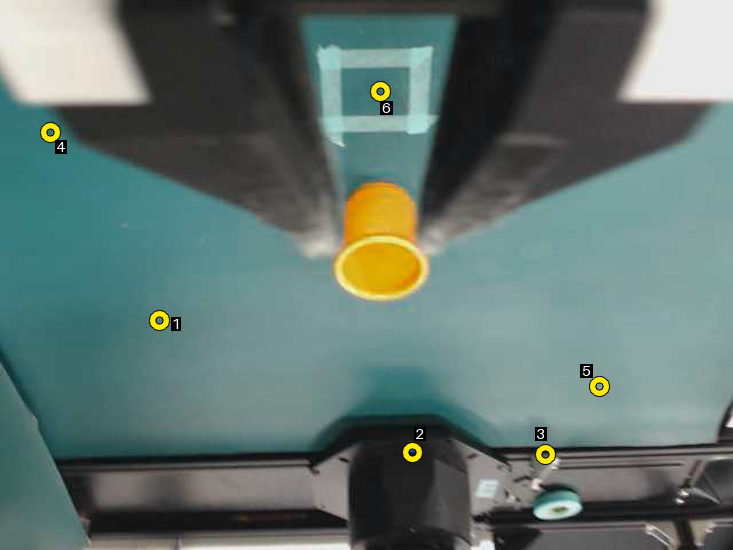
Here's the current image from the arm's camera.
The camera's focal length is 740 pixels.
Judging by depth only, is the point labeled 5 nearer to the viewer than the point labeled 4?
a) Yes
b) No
b) No
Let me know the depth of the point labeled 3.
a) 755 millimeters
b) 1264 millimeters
a) 755 millimeters
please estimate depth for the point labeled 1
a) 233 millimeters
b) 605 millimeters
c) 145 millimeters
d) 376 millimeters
b) 605 millimeters
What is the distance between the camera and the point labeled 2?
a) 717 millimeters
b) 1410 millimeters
a) 717 millimeters
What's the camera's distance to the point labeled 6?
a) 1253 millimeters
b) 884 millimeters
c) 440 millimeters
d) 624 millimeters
c) 440 millimeters
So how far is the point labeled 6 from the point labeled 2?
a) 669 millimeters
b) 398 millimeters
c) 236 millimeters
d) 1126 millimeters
b) 398 millimeters
